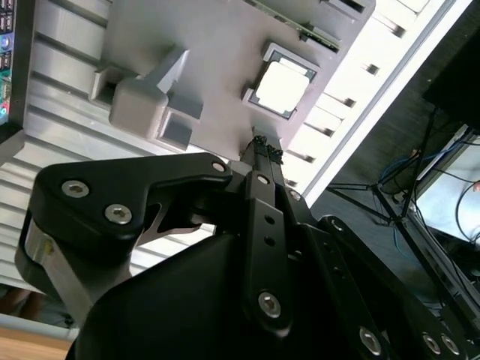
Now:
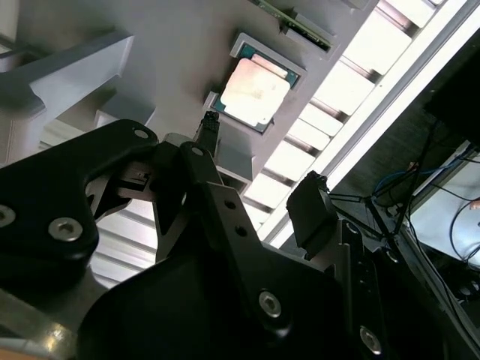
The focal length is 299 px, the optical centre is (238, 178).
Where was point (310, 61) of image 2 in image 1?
[324, 60]
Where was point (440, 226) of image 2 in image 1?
[446, 209]
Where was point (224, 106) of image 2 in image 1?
[258, 98]
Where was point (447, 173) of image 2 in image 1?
[449, 157]
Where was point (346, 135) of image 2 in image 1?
[353, 117]
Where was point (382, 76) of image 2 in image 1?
[379, 68]
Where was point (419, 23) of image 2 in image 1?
[405, 27]
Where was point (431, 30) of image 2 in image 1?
[414, 31]
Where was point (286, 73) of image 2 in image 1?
[305, 70]
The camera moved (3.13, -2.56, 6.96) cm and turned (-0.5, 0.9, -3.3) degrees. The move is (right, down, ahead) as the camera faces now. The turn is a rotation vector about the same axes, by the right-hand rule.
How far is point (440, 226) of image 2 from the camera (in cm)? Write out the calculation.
Match in image 1: (446, 209)
Lens distortion: small
With the camera's turn undone = (446, 209) rotated by (0.5, -0.9, 3.3) degrees = (437, 218)
Disparity in y = 218 - 226 = -8 px, too small to triangulate
Depth by eye ≈ 126.5 cm
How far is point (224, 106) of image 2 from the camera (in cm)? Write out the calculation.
Match in image 1: (258, 98)
Lens distortion: small
With the camera's turn undone = (258, 98) rotated by (0.5, -0.9, 3.3) degrees = (258, 96)
Disparity in x = 258 - 224 = 34 px
Pixels from centre = 258 - 238 = 20 px
Depth = (focal length · move right - pixels from centre · move ahead) / disparity = (299 · 3.13 - 20 · 6.96) / 34 = (935.87 - 139.2) / 34 = 796.67 / 34 = 23.4 cm
